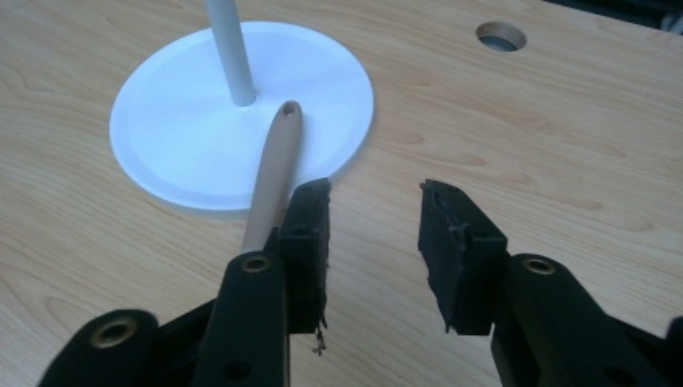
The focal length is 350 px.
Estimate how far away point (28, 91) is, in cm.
30.4
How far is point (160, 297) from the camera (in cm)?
21.1
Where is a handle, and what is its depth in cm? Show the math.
Position in the image: (274, 173)
Endpoints: (258, 174), (291, 182)
Apparent span = √((291 − 258)² + (182 − 174)²) = 34 px
Physical span ≈ 2.2 cm
Depth = focal length × physical span ÷ apparent span = 350 × 2.2 ÷ 34 = 22.6 cm
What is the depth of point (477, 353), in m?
0.20
